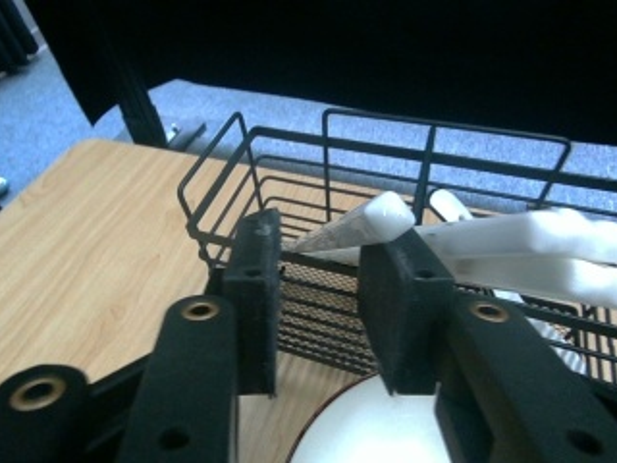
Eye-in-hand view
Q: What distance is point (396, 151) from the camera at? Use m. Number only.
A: 0.2
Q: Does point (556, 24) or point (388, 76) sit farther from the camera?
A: point (388, 76)
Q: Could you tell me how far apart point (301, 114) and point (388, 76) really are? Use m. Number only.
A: 0.5
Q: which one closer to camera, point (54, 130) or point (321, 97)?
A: point (321, 97)
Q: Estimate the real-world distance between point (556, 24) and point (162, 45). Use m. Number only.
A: 1.1
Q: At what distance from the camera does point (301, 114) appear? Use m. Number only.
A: 1.5
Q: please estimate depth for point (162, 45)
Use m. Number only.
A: 1.3
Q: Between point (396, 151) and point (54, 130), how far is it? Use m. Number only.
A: 1.8
